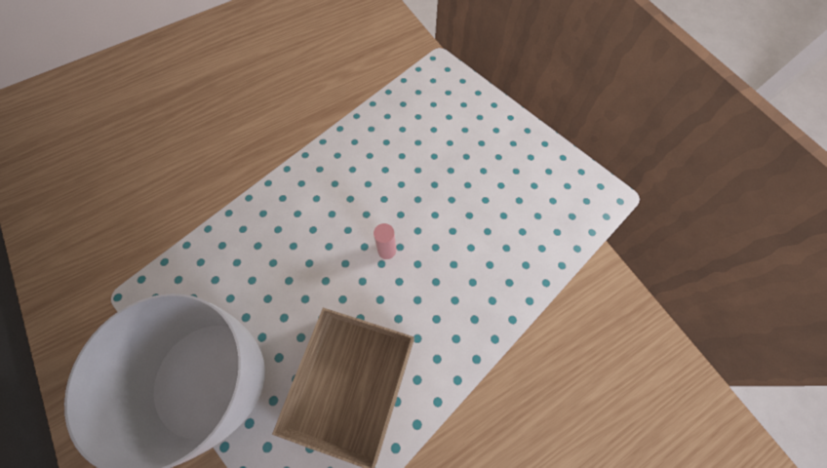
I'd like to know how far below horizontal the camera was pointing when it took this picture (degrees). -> 68
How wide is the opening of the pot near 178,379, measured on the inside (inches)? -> 7
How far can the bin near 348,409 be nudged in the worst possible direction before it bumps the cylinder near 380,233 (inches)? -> 4
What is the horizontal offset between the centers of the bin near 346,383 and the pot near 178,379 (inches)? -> 7
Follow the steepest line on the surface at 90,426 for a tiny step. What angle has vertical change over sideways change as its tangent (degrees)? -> 87
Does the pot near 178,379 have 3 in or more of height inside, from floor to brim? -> Yes.
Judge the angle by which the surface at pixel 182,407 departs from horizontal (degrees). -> 0
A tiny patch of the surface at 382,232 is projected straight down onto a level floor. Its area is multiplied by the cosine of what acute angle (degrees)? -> 0
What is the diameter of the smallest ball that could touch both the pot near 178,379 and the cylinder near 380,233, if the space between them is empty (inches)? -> 7
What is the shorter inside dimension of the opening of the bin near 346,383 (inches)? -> 4
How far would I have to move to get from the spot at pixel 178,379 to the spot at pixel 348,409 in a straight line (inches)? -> 9
